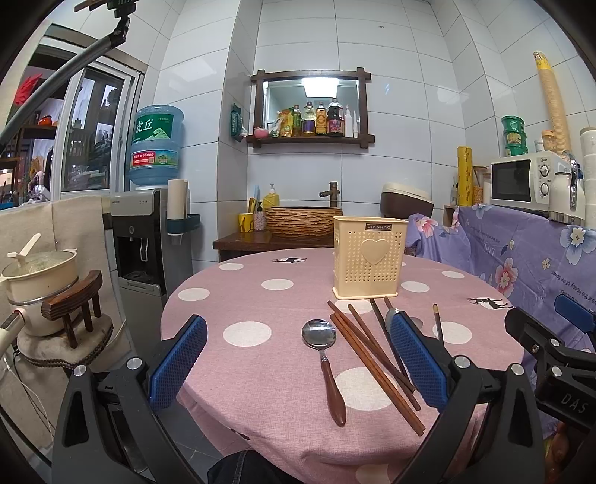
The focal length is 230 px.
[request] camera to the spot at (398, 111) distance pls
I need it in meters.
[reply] 1.174 meters or so.
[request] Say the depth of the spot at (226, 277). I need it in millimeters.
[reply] Close to 550 millimeters.
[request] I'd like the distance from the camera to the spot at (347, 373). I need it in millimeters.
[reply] Approximately 232 millimeters.
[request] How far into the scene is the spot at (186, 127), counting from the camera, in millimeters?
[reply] Its depth is about 968 millimeters.
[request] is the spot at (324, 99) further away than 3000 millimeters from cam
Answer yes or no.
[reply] no
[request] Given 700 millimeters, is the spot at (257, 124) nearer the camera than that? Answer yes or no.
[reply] no
